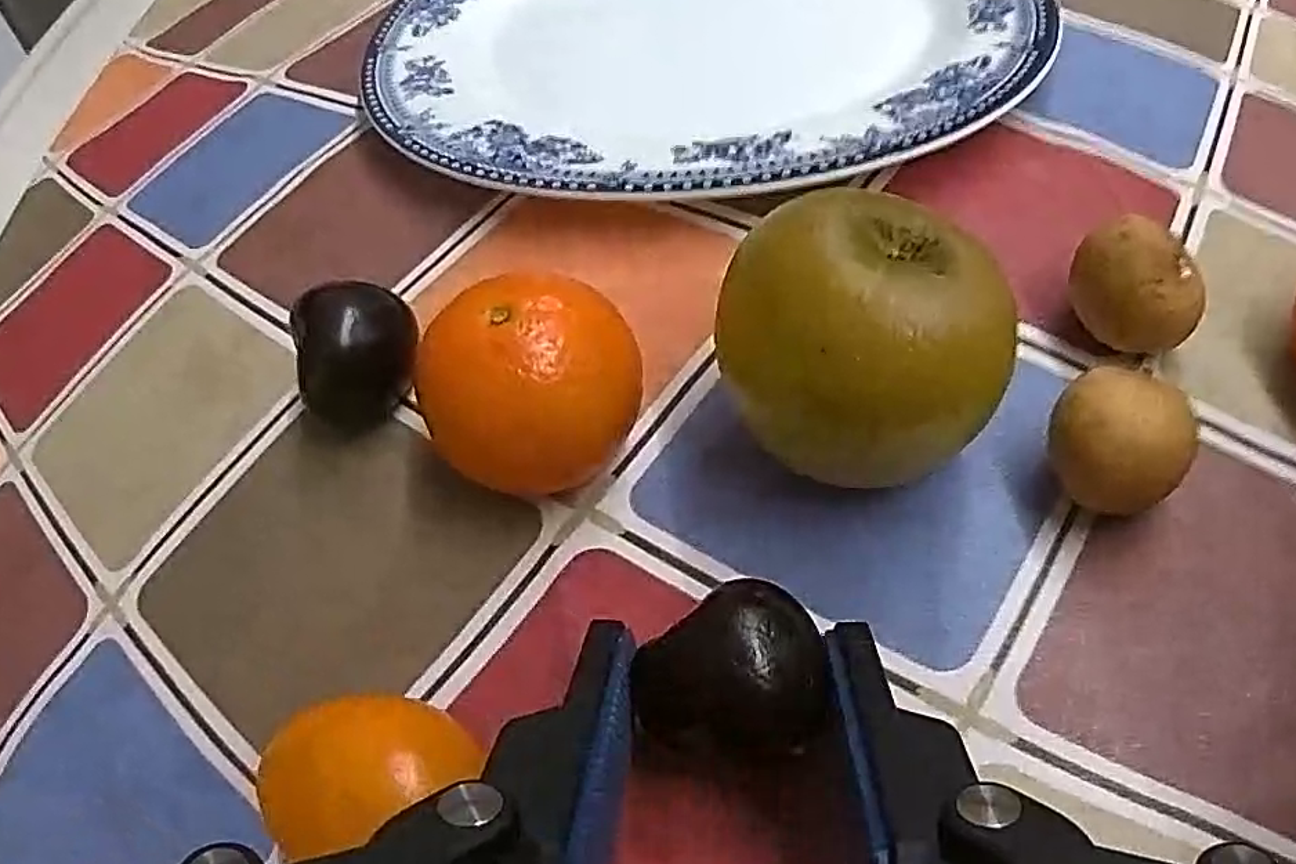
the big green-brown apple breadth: 4.7 cm
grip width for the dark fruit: 2.6 cm
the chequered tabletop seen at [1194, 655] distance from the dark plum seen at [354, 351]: 16.2 cm
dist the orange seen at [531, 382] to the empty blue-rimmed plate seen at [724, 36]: 15.6 cm
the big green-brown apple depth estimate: 11.8 cm
